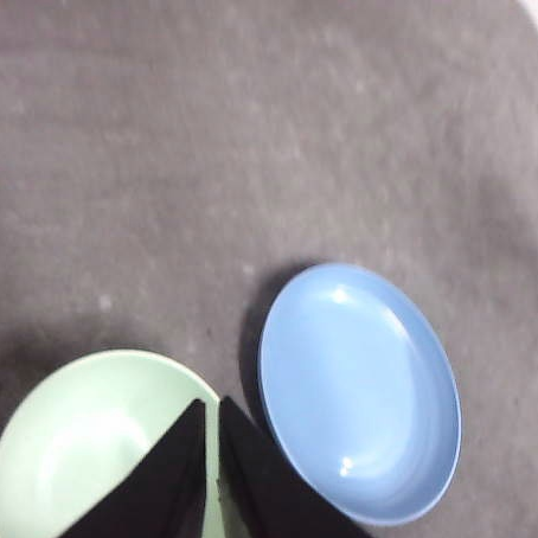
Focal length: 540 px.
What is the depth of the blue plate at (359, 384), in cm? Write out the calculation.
Physical size ≈ 19.8 cm
Edges: (289, 281), (430, 507)
Size in pixels = sqrt((430 - 289)^2 + (507 - 281)^2) = 266 px
Depth = focal length * physical size / size in pixels = 540 * 19.8 / 266 = 40.2 cm
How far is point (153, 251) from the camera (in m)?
0.40
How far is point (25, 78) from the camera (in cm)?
39.8
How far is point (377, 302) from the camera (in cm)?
47.1
